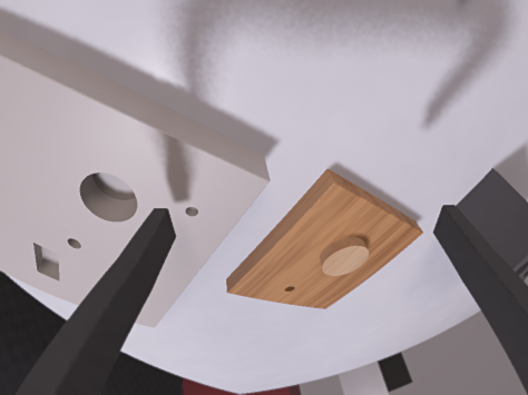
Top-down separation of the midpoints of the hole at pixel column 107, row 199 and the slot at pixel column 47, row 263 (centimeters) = 9.1
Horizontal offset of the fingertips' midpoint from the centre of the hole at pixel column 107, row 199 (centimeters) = 8.8
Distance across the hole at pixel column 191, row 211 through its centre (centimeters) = 0.6
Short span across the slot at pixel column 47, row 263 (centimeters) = 1.9
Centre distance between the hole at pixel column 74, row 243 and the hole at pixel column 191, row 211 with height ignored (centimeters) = 8.0
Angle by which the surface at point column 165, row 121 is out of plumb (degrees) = 0
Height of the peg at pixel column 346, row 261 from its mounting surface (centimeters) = 0.8
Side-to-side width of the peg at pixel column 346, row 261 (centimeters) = 3.4
